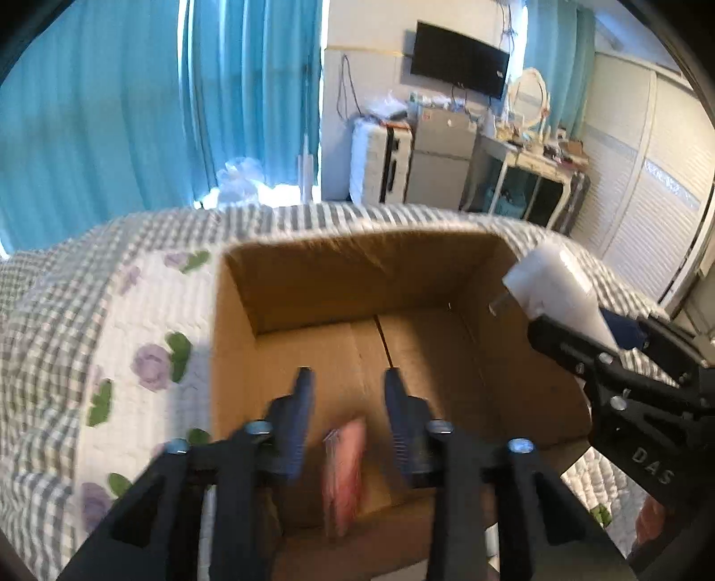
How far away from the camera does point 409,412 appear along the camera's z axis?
0.285 ft

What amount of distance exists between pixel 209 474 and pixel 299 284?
148mm

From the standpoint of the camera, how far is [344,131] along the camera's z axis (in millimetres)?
1617

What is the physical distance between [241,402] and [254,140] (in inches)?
79.52

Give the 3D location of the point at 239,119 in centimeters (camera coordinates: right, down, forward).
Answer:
(-75.3, -129.9, 149.4)

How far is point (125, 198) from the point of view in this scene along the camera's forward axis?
0.872 meters

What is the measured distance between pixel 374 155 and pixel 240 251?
58.35 inches

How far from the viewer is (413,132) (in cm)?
133.3

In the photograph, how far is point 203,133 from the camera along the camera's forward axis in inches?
57.71

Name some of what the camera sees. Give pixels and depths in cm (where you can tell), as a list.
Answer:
- pink packet (346, 469)
- quilted bed (148, 309): 23.4 cm
- open brown cardboard box (340, 286): 21.1 cm

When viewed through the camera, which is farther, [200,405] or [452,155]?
[452,155]

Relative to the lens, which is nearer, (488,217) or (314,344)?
(314,344)

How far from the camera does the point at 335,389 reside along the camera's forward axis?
0.226 metres

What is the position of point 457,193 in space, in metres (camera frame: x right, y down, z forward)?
(0.738, -0.750, 1.630)

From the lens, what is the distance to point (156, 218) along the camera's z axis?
0.335 m

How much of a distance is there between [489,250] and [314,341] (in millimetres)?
176

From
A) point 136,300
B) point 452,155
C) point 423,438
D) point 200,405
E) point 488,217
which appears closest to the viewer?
point 423,438

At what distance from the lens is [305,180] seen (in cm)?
185.9
